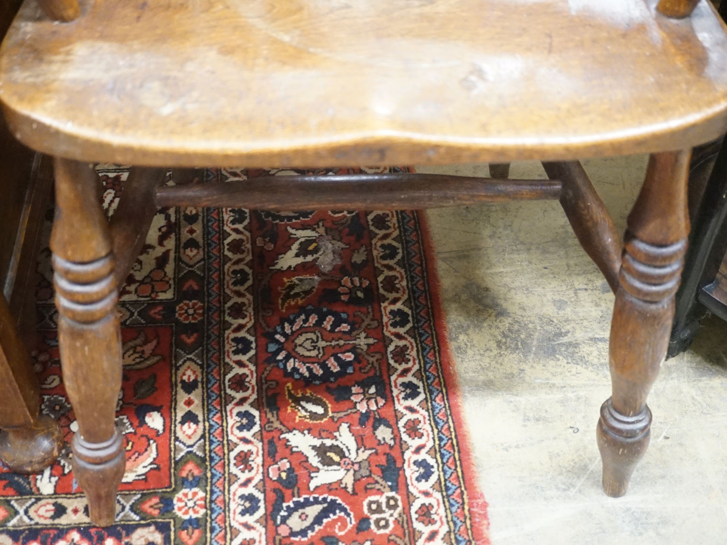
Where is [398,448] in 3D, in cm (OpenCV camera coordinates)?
(5, 23, 108)

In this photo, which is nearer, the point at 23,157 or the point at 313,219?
the point at 23,157

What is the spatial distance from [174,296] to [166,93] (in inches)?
24.9

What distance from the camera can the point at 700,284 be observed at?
1.10m

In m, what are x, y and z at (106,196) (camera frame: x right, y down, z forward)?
(-0.44, -0.13, 1.45)

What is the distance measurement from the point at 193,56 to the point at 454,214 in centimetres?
77

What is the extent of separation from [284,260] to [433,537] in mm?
523

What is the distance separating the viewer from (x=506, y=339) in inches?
48.5

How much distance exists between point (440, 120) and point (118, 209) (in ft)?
1.34

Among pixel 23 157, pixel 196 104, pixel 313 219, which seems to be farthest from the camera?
pixel 313 219

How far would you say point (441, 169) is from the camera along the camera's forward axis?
57.9 inches

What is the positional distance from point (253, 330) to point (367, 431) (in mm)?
242

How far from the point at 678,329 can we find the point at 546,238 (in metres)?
0.29

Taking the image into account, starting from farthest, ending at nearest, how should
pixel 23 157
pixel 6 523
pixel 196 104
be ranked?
pixel 23 157
pixel 6 523
pixel 196 104

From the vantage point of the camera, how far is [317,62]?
2.34 feet

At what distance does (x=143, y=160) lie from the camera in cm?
66

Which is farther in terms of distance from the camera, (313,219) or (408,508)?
(313,219)

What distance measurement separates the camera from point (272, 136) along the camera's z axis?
65 cm

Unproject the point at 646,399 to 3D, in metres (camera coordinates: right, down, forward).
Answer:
(0.32, 0.14, 0.95)

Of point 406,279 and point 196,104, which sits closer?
point 196,104

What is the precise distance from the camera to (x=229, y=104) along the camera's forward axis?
2.23 feet

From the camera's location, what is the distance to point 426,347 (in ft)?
3.97

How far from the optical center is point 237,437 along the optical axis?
3.59 feet
